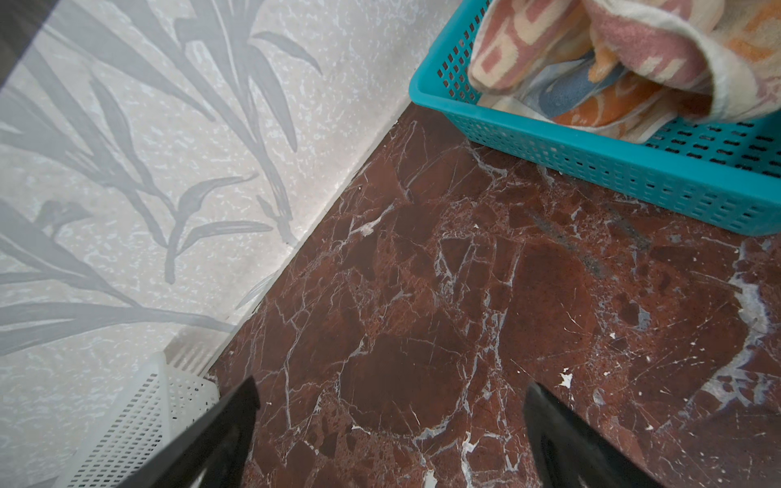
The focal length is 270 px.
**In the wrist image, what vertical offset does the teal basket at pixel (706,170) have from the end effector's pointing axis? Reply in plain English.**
On the wrist cam picture, the teal basket at pixel (706,170) is away from where the fingers aim, vertically, by 0.052 metres up.

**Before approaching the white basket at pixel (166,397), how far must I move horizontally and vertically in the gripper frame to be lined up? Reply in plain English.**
In gripper coordinates, pointing the fingers straight at the white basket at pixel (166,397) calls for a shift of 0.288 metres left and 0.241 metres down.

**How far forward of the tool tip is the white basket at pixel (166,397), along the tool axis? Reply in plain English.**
Only counting the approach direction, the white basket at pixel (166,397) is forward of the fingertip plane by 0.178 metres.

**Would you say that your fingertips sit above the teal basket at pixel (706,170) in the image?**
No.

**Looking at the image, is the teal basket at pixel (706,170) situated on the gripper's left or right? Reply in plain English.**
The teal basket at pixel (706,170) is positioned to the gripper's right.

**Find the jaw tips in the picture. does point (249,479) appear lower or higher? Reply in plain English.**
Point (249,479) is lower in the picture.

